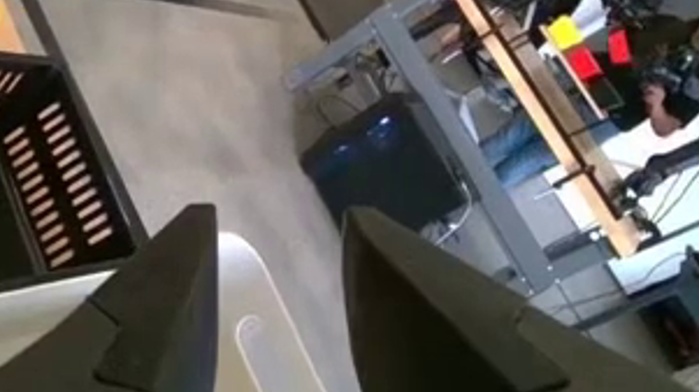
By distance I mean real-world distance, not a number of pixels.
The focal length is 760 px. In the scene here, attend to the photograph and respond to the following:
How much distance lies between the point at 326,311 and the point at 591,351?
7.591ft

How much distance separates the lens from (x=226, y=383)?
373 mm

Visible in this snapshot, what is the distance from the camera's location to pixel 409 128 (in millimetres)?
2656

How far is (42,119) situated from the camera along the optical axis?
1.205 ft

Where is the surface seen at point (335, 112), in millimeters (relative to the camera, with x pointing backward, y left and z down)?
(-3195, 70, -354)

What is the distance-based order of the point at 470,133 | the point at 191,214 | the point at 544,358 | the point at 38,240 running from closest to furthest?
1. the point at 544,358
2. the point at 191,214
3. the point at 38,240
4. the point at 470,133

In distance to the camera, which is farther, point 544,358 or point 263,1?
point 263,1

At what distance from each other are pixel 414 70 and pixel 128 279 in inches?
111.02

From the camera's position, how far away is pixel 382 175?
268.4cm

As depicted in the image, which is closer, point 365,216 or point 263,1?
point 365,216

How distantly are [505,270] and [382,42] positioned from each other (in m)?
1.004

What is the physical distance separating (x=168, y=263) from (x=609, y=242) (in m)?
2.983

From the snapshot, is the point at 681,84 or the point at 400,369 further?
the point at 681,84

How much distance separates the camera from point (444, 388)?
75 mm

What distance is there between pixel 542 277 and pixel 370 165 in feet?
2.576

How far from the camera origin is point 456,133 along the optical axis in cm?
281.3

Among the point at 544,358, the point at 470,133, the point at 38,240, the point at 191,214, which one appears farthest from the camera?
the point at 470,133

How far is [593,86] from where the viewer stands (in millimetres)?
2908

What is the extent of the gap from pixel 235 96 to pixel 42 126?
7.251 feet

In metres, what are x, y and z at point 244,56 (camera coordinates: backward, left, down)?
(-2.766, 0.393, -0.522)

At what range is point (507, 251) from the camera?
3030mm

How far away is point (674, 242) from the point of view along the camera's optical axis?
3.374m

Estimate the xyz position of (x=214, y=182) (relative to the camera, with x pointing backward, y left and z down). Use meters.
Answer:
(-2.173, 0.397, -0.041)
